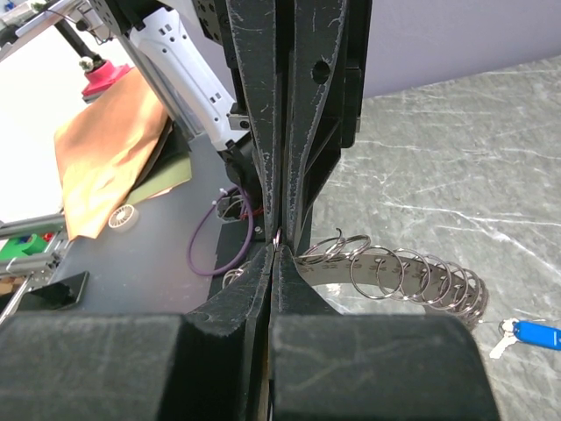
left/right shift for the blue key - 0.26 metres right.
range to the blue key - 0.36 metres.
